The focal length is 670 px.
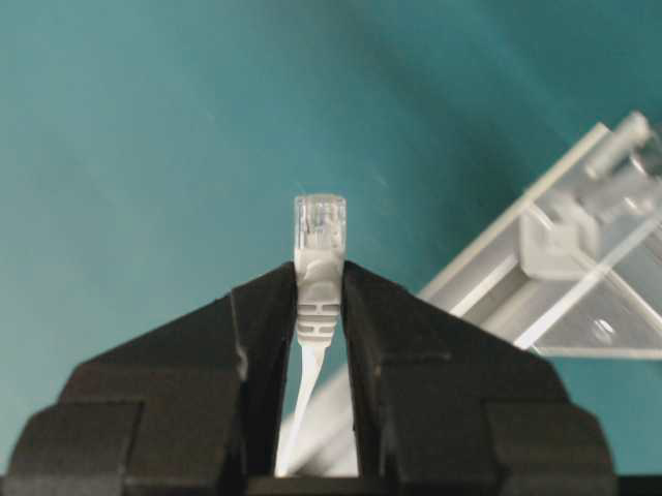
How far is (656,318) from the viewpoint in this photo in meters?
0.188

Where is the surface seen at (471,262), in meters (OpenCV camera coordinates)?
(0.041, 0.002, 0.191)

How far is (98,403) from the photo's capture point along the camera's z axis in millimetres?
74

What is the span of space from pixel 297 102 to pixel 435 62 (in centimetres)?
4.9

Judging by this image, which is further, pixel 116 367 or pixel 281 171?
pixel 281 171

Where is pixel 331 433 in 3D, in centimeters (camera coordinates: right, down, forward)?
(0.1, 4.9, 18.8)

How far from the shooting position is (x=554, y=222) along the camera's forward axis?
0.184 meters

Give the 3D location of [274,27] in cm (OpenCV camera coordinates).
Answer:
(-1.9, -8.2, 24.0)

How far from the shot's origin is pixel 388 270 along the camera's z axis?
0.728 feet

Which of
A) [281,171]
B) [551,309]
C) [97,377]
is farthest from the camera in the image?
[281,171]

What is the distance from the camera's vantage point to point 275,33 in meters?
0.240

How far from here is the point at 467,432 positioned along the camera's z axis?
0.072 metres

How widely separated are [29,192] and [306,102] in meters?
0.108

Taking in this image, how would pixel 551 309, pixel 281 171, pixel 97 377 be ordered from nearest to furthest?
pixel 97 377
pixel 551 309
pixel 281 171

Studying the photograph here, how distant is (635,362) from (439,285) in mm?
70

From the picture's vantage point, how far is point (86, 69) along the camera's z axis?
0.819 feet

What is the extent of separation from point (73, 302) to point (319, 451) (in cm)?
10.9

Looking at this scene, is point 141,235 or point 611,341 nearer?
point 611,341

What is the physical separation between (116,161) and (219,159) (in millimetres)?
39

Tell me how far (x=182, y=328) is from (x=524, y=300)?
0.121 metres

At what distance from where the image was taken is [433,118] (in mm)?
227

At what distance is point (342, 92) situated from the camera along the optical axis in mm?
233

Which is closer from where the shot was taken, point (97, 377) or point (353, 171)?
point (97, 377)
